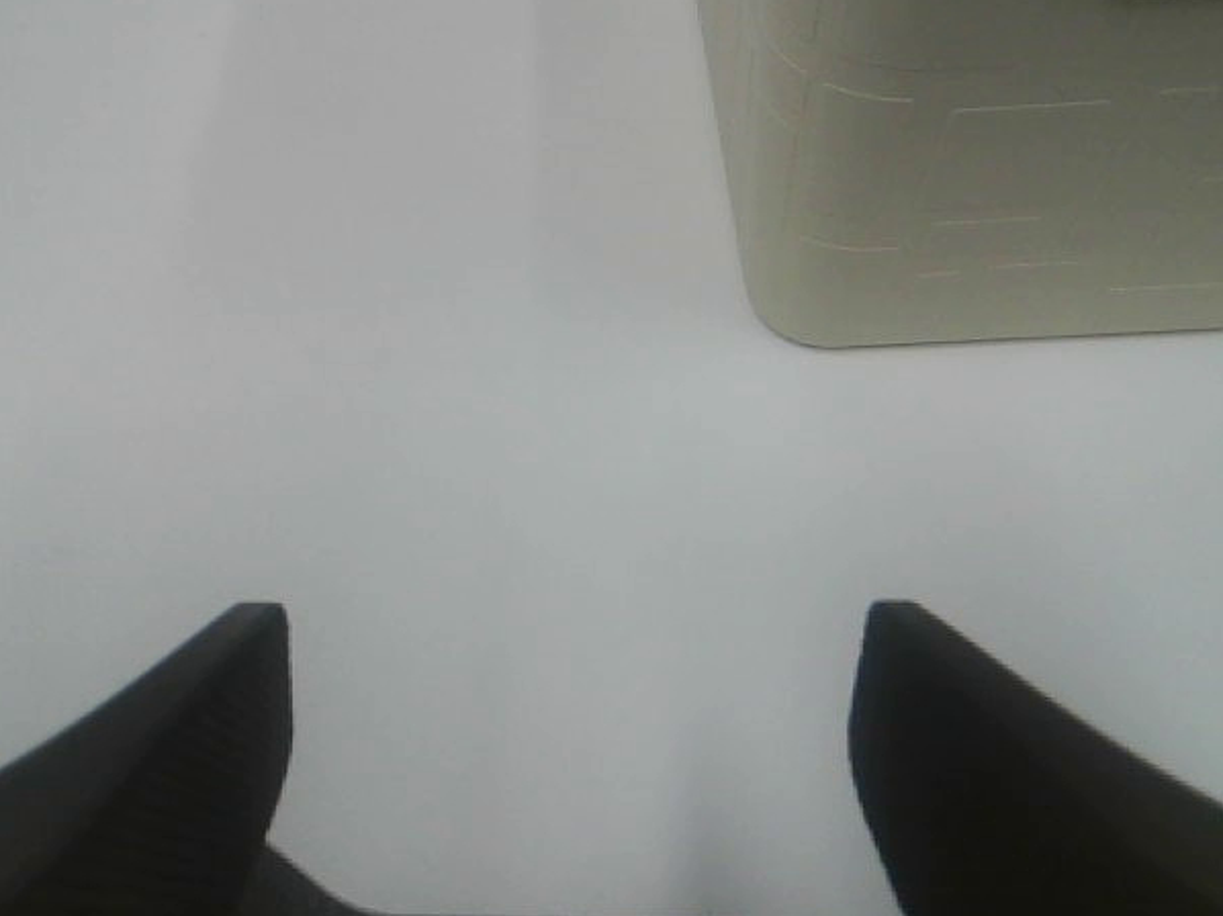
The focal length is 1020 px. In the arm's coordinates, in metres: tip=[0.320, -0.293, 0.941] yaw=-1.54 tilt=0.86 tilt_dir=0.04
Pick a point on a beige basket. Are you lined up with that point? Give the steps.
Beige basket: pixel (960, 140)
Going straight down, the gripper lands at: (561, 856)
Offset right in the picture ≈ 0.121 m
Offset up in the picture ≈ 0.191 m
Picture right, in the arm's axes = (cos(yaw), sin(yaw)) = (cos(-1.54), sin(-1.54)) = (0.031, -1.000)
Picture up, in the arm's axes = (-sin(yaw), cos(yaw)) = (1.000, 0.031)
Move = offset right × picture right + offset up × picture up = 0.121 × (0.031, -1.000) + 0.191 × (1.000, 0.031) = (0.195, -0.115) m
Goal = tip + move = (0.320, -0.293) + (0.195, -0.115) = (0.515, -0.408) m
Distance to move = √(0.195² + (-0.115)²) = 0.226 m
Lined up (within 0.02 m)? 0.226 ≥ 0.02, so no
